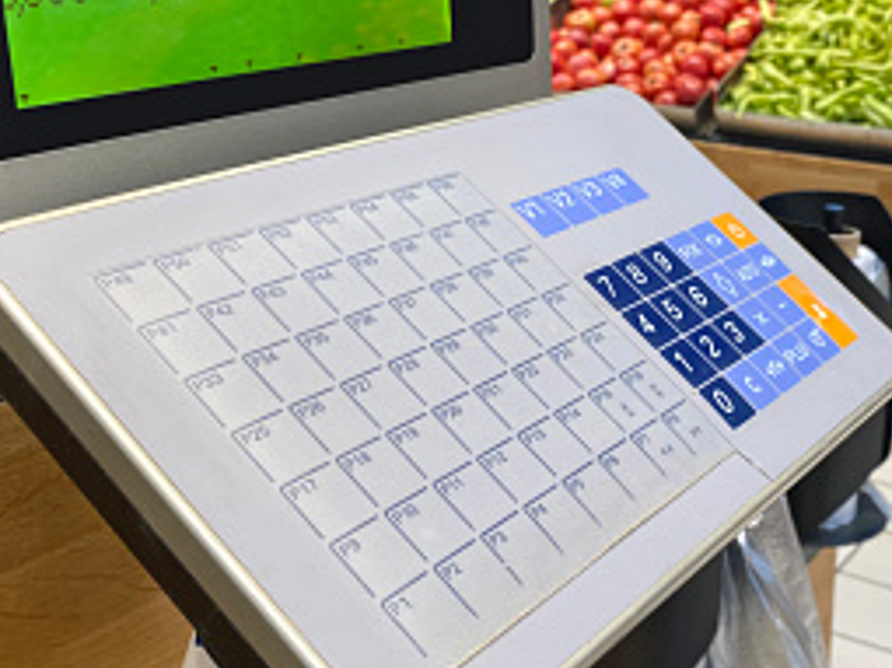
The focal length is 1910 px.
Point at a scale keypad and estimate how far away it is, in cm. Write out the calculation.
Pixel: (425, 396)
Edges: (145, 257), (648, 515)
Span in pixels = √((648 − 145)² + (515 − 257)²) = 565 px
True span ≈ 18.5 cm
Depth = focal length × true span ÷ span in pixels = 1910 × 18.5 ÷ 565 = 62.5 cm
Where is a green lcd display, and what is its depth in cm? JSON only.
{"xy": [215, 15], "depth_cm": 65.8}
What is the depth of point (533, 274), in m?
0.67
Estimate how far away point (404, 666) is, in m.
0.59
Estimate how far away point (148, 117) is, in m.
0.65
